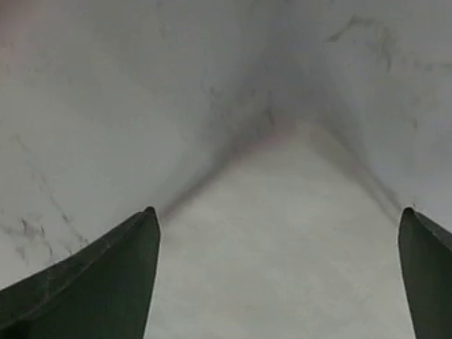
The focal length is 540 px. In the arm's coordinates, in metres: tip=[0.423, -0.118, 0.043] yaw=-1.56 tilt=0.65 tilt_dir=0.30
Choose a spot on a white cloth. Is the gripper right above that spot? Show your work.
White cloth: pixel (275, 317)
Where the gripper would land: (297, 193)
Offset right in the image ≈ -0.009 m
Offset up in the image ≈ -0.048 m
Image right, in the arm's axes = (cos(yaw), sin(yaw)) = (cos(-1.56), sin(-1.56)) = (0.011, -1.000)
Image up, in the arm's axes = (-sin(yaw), cos(yaw)) = (1.000, 0.011)
Move = offset right × image right + offset up × image up = -0.009 × (0.011, -1.000) + (-0.048) × (1.000, 0.011) = (-0.048, 0.008) m
New position = tip + move = (0.423, -0.118) + (-0.048, 0.008) = (0.375, -0.110) m
Length of the move = √((-0.048)² + 0.008²) = 0.049 m
Lined up (within 0.02 m)? 0.049 ≥ 0.02, so no
